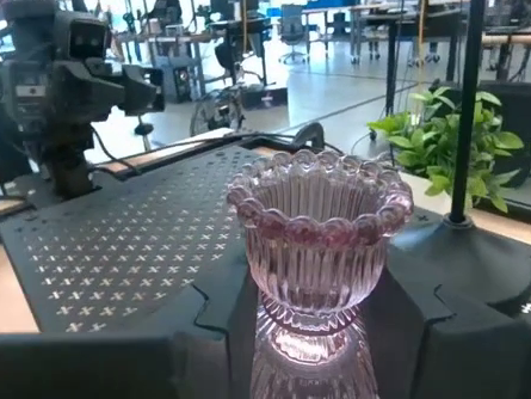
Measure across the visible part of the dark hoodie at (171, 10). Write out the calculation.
Physical size ≈ 35.6 cm
Endpoints: (155, 1), (181, 16)
Apparent size = √((181 - 155)² + (16 - 1)²) = 30 px
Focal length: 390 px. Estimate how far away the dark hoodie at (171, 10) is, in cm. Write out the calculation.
Distance from the camera = focal length × physical size / apparent size = 390 × 35.6 / 30 = 462.8 cm
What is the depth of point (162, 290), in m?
0.200
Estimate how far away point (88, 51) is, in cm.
43.8
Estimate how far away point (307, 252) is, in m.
0.079
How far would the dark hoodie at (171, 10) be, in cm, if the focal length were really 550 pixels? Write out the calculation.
Distance from the camera = focal length × physical size / apparent size = 550 × 35.6 / 30 = 652.7 cm
